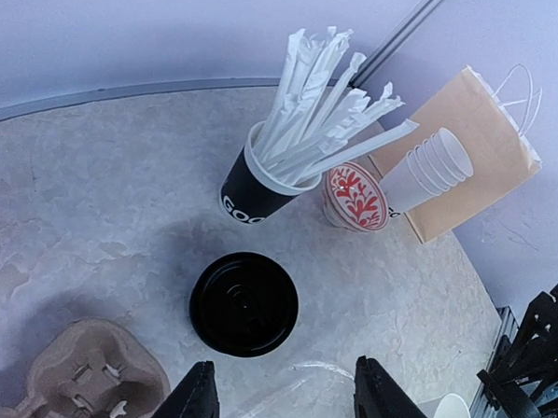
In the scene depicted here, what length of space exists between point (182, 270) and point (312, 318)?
6.51 inches

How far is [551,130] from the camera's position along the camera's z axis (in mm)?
536

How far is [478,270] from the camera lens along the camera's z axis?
2.463ft

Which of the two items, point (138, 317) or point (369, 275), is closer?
point (138, 317)

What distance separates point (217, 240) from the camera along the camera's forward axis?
1.218 ft

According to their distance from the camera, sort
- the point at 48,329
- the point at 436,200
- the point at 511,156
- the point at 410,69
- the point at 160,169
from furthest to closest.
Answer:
the point at 410,69
the point at 436,200
the point at 511,156
the point at 160,169
the point at 48,329

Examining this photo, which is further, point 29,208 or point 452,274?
point 452,274

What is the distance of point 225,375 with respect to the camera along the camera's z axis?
29.6 centimetres

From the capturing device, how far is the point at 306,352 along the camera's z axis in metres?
0.356

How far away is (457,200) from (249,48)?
0.447 m

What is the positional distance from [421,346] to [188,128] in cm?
48.0

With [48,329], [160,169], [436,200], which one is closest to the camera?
[48,329]

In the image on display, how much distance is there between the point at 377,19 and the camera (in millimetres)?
617

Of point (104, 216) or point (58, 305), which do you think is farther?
point (104, 216)

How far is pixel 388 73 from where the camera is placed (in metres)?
0.783

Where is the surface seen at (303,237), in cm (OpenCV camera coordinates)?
(3.3, 3.8, 44.4)

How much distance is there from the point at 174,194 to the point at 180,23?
23.6cm

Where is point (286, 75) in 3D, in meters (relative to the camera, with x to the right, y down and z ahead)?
(0.007, -0.121, 0.281)

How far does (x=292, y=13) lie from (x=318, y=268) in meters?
0.410

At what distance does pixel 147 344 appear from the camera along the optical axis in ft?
0.896

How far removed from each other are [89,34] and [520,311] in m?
1.057

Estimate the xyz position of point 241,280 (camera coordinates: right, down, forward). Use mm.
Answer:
(-32, 61, 278)

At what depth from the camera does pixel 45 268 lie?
25.3 centimetres
